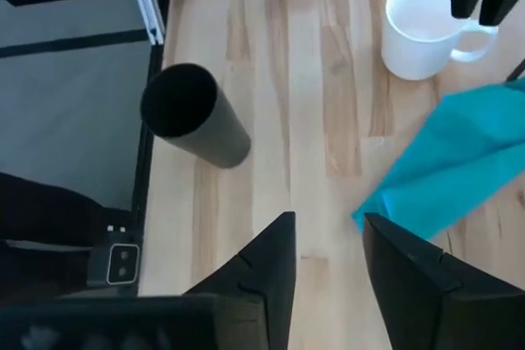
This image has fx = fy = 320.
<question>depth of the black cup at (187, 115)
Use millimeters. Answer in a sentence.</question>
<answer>It's roughly 354 mm from the lens.</answer>
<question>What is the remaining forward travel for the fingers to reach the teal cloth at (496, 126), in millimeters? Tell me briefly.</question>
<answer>Approx. 260 mm.</answer>
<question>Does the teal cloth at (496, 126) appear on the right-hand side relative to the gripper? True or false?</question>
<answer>true</answer>
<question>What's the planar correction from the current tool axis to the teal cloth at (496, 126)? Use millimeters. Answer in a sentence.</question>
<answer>The gripper should go 202 mm right and 24 mm down.</answer>
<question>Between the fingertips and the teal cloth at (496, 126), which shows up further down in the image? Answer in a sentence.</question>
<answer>The fingertips are further down in the image.</answer>
